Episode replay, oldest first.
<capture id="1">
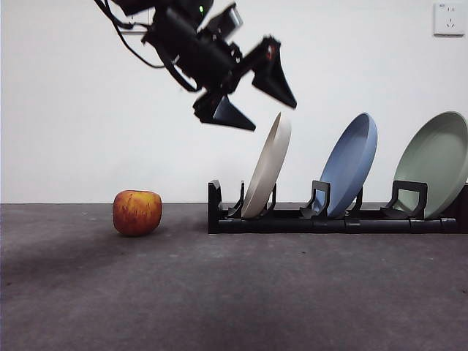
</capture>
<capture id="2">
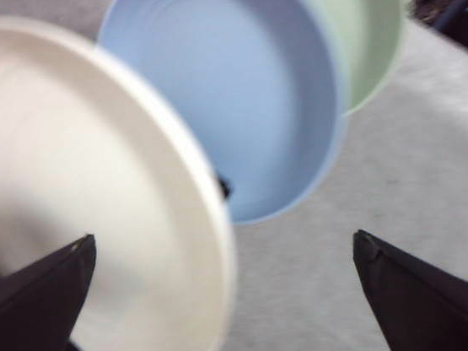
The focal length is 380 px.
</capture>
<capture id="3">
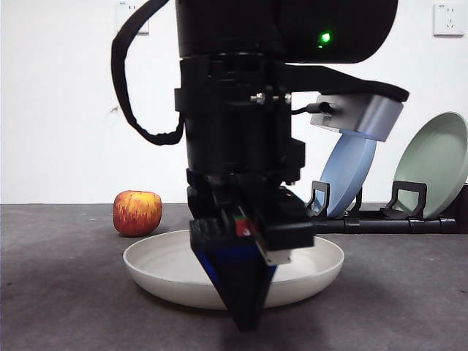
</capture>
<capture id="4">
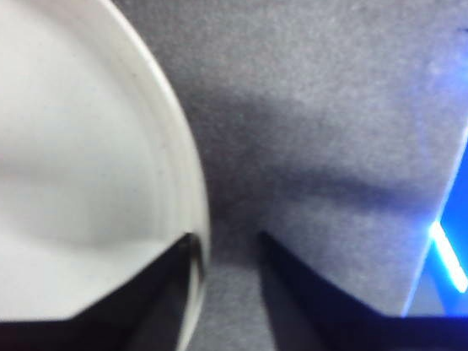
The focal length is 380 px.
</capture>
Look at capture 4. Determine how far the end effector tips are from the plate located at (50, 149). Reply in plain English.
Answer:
0.074 metres away.
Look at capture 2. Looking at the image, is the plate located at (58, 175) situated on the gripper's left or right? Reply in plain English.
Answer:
Looks like left.
